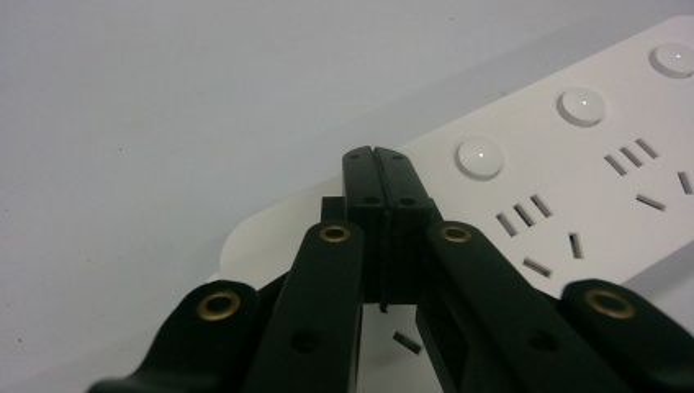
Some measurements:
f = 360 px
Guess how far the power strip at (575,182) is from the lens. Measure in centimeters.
11.2
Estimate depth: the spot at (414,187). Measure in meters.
0.087
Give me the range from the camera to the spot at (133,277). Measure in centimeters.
13.7
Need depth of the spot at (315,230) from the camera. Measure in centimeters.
7.7
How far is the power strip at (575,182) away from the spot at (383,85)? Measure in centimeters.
9.5
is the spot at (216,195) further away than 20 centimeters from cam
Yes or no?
No
